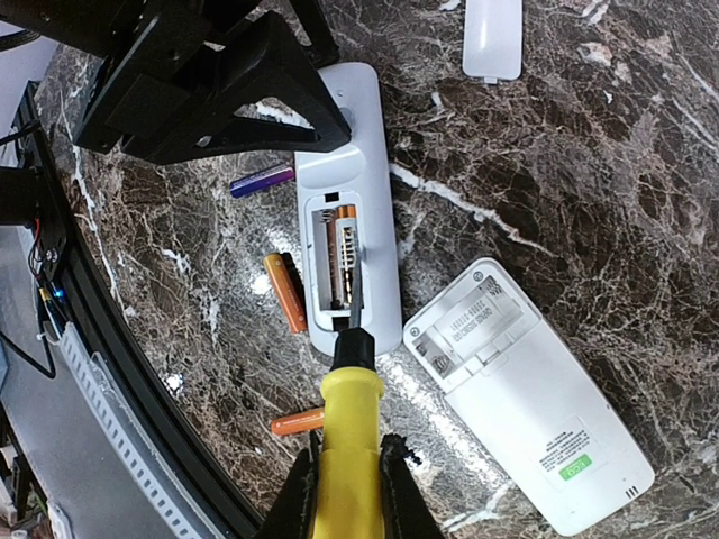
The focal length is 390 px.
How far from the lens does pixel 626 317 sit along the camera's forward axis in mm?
137

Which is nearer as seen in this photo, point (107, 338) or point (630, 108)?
point (630, 108)

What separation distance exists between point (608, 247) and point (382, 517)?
5.57 inches

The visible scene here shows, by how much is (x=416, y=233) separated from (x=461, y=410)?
82 mm

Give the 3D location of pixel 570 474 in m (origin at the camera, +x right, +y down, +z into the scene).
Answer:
(0.097, 0.089, 0.133)

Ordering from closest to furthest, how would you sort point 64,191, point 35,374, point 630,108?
point 630,108 → point 64,191 → point 35,374

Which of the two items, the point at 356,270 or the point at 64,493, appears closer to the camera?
the point at 356,270

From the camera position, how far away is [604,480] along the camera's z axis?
0.126 meters

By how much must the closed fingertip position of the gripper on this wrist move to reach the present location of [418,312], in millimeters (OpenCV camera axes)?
(30, -33, 73)

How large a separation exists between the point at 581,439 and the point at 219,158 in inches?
9.49

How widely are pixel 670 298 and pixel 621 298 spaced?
2.5 cm

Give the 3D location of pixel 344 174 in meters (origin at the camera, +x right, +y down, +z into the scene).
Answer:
(-0.002, -0.042, 0.164)

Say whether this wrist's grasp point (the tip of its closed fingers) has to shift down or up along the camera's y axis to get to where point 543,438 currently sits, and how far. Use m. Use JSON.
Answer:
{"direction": "down", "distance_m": 0.019}

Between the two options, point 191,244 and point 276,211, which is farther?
point 191,244

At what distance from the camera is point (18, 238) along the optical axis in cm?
36.3

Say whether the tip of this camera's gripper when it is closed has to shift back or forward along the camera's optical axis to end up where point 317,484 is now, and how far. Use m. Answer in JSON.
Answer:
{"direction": "back", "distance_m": 0.019}

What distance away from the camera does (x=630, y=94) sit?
0.128 m

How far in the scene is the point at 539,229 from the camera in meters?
0.152

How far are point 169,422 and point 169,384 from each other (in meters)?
0.033

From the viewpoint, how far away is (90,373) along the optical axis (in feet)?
0.968

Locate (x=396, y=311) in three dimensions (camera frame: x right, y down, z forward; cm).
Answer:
(2.1, 1.8, 16.9)

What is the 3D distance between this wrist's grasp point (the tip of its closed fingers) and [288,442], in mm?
133

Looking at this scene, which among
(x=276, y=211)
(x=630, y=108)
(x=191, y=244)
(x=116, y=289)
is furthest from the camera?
(x=116, y=289)

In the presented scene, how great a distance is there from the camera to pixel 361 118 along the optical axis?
0.528 feet

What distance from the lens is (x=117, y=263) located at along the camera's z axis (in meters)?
0.268

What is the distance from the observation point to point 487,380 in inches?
5.84

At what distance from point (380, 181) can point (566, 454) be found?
14.5cm
